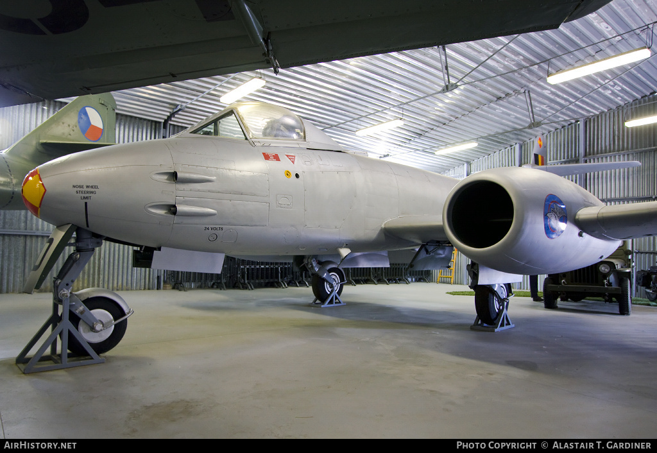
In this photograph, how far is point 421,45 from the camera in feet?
11.1

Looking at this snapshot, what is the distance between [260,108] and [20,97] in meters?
2.95

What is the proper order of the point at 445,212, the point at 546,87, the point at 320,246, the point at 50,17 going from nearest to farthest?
1. the point at 50,17
2. the point at 445,212
3. the point at 320,246
4. the point at 546,87

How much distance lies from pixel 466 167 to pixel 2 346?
18661mm

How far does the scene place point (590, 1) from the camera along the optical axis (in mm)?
2885

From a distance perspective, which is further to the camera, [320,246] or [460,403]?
[320,246]

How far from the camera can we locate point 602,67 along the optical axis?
8.71m

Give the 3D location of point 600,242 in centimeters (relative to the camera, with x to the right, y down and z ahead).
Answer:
(314, 18, 456)

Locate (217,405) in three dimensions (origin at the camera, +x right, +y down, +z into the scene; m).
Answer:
(-0.76, 1.22, 2.69)

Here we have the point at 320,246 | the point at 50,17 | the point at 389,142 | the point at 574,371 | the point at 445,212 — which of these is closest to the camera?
the point at 50,17

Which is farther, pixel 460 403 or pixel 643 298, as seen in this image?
pixel 643 298

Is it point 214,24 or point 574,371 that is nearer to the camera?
point 214,24

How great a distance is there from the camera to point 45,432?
2.24 metres

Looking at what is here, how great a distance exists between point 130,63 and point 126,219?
1691 mm

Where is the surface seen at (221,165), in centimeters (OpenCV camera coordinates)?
(-134, -76, 493)

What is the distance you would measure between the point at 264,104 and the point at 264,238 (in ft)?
6.74

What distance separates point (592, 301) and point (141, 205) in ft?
39.8

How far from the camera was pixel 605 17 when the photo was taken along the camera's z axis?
29.5ft

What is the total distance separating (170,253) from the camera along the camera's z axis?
4.96 metres

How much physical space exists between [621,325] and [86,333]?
7.95 metres

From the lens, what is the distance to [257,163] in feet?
17.3

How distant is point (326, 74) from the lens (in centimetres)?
1077

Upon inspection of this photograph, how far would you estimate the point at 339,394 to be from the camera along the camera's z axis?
2.94 meters
